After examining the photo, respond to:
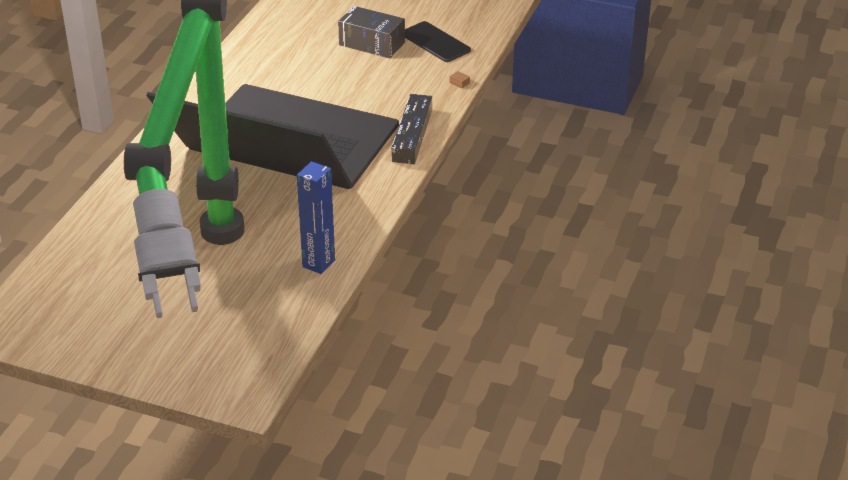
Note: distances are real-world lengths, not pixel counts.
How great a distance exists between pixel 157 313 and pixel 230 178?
0.401 meters

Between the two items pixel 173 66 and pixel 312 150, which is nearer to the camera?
pixel 173 66

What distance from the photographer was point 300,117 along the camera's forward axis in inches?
119.83

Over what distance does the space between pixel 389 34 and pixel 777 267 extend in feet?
4.101

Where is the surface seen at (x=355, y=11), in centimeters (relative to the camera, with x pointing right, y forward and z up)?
(-14.9, 327.6, 49.8)

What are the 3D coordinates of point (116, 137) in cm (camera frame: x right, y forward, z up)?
(-87.0, 425.0, 29.0)

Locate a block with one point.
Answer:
(459, 79)

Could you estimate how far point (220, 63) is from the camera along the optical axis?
2.565 metres

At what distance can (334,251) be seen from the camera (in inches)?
105.99

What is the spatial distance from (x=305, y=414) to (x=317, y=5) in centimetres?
92.9

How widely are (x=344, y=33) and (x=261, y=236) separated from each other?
67.6cm

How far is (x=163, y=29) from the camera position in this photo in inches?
185.54

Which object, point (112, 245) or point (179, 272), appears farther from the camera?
point (112, 245)

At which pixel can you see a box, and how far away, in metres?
[371, 32], 3.222 metres

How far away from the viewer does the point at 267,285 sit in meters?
2.653

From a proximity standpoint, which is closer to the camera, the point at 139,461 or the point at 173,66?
the point at 173,66

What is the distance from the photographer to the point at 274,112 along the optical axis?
3.058 meters

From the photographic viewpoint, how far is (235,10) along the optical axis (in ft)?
15.765

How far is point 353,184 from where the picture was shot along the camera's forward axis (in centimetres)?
287.5
